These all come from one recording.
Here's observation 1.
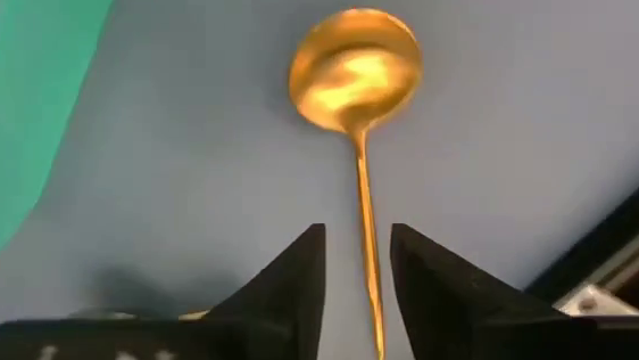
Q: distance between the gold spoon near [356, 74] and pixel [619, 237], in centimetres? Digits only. 17.5
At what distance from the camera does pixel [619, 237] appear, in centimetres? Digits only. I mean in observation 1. 19.4
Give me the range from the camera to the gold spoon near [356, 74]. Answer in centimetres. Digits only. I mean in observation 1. 13.5
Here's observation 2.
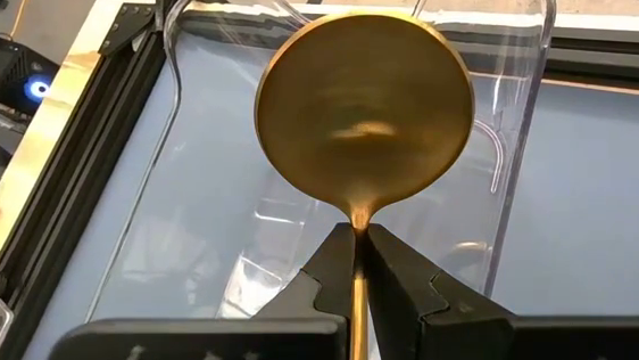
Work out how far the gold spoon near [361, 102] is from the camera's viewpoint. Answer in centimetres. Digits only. 10.5
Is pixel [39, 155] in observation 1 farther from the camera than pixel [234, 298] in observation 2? Nope
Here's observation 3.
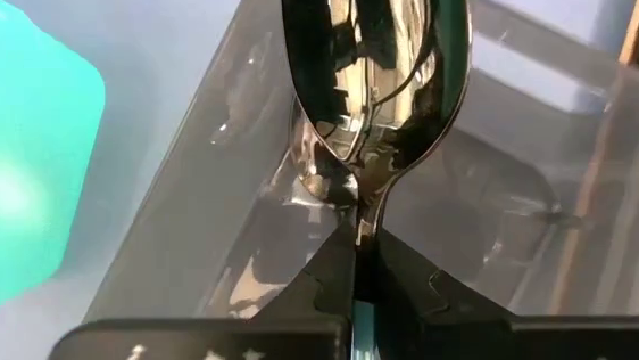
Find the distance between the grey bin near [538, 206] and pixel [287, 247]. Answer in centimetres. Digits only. 11.5
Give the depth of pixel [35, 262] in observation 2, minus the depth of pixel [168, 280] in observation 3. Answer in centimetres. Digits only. 14.6
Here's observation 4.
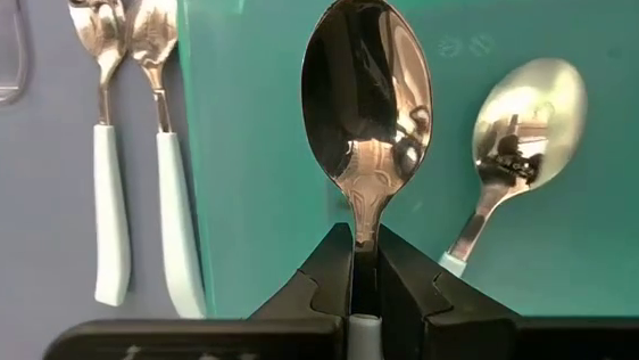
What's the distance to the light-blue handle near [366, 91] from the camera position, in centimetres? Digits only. 9.4
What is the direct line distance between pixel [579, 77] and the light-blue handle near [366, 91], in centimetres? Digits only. 6.7
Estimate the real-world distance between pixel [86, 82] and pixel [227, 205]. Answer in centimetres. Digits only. 9.2
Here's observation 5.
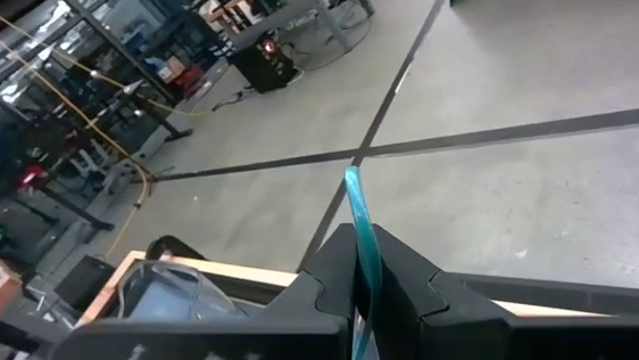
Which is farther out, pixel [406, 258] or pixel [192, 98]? pixel [192, 98]
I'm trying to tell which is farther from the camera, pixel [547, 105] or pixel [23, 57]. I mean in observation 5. pixel [23, 57]
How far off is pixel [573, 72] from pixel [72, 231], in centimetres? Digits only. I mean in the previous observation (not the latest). 23.4
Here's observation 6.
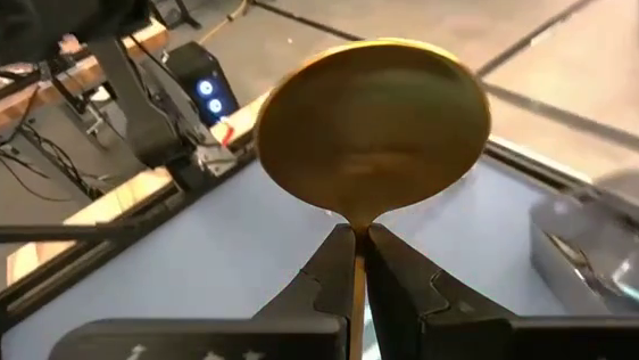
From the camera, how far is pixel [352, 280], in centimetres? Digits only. 7.1
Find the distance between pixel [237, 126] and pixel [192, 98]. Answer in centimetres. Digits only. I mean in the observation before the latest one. 221.4
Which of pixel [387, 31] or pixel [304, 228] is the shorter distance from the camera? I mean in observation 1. pixel [387, 31]
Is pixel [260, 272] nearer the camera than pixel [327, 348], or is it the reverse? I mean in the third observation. pixel [327, 348]
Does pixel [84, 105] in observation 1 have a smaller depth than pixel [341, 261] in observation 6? Nope
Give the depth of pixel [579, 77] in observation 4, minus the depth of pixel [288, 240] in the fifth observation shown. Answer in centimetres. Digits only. -179.4
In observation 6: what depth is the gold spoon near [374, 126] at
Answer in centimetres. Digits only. 9.9
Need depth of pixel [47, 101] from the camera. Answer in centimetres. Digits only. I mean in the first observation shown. 14.9
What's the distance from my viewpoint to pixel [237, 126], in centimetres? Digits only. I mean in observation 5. 356.3
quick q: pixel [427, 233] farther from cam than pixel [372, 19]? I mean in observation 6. Nope
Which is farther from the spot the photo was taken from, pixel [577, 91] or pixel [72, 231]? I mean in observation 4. pixel [72, 231]
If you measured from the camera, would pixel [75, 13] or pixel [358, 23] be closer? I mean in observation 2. pixel [358, 23]
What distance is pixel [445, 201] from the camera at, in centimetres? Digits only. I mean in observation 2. 20.4
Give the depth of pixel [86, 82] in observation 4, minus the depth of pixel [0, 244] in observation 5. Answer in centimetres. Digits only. -406.2
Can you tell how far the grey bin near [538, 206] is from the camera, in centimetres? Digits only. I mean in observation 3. 16.2
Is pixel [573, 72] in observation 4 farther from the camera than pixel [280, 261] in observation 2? Nope
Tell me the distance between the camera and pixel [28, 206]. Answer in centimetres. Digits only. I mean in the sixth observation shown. 219.0
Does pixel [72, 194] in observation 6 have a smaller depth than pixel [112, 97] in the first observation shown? Nope
